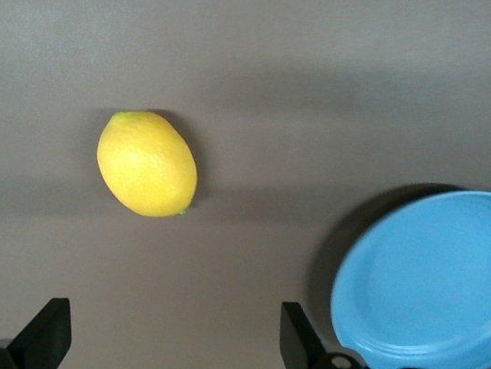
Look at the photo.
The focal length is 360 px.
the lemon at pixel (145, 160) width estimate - 6.7 cm
